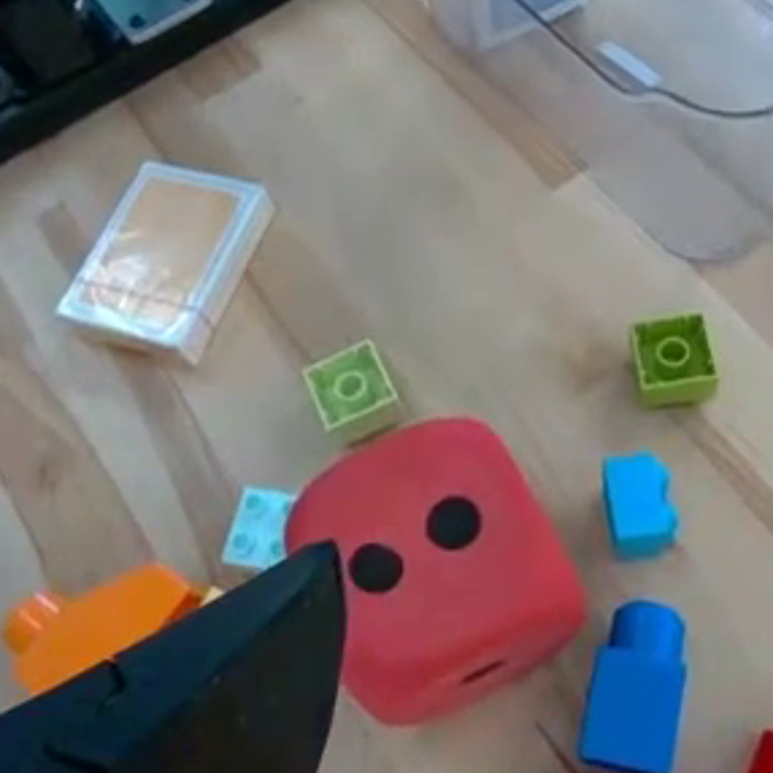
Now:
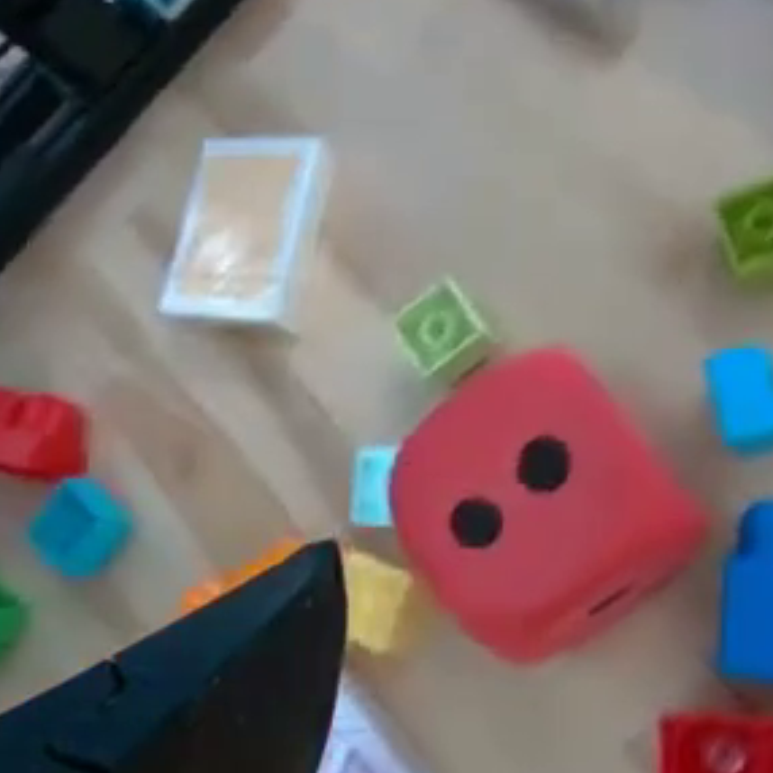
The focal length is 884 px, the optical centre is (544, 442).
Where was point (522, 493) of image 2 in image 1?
[428, 547]
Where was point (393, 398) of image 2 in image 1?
[285, 447]
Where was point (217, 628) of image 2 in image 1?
on the gripper
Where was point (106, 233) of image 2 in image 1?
[9, 227]
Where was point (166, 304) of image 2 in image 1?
[65, 307]
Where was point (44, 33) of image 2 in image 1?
[1, 19]
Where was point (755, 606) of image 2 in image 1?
[620, 696]
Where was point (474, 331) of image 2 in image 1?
[387, 395]
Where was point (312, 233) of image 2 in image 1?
[235, 273]
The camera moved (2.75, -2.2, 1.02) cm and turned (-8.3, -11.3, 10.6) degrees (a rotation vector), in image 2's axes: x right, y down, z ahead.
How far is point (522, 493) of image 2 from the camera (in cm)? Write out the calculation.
Match in image 1: (428, 547)
Lens distortion: small
With the camera's turn undone = (428, 547) rotated by (8.3, 11.3, -10.6) degrees = (612, 422)
Shift in x = 612 - 522 = 90 px
Pixels from centre = 612 - 544 = 68 px
Depth = (focal length * move right - pixels from centre * move ahead) / shift = (884 * 2.75 - 68 * 1.02) / 90 = (2431 - 69.36) / 90 = 2361.64 / 90 = 26.2 cm
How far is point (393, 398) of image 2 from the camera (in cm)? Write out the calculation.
Match in image 1: (285, 447)
Lens distortion: small
With the camera's turn undone = (285, 447) rotated by (8.3, 11.3, -10.6) degrees = (458, 351)
Shift in x = 458 - 393 = 65 px
Pixels from centre = 458 - 544 = -86 px
Depth = (focal length * move right - pixels from centre * move ahead) / shift = (884 * 2.75 - (-86) * 1.02) / 65 = (2431 - (-87.72)) / 65 = 2518.72 / 65 = 38.7 cm
